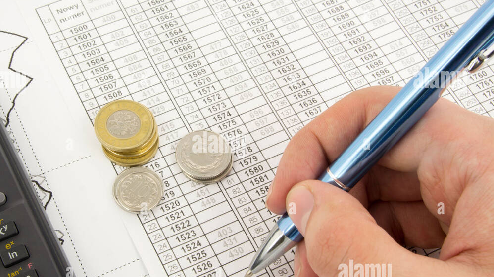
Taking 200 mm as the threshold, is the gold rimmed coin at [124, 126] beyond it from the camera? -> Yes
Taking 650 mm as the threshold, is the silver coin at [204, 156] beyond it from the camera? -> No
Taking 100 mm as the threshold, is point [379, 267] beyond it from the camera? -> Yes
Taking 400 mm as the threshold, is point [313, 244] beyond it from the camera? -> No
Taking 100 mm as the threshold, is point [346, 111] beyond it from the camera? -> Yes
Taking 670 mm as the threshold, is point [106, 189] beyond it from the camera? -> No
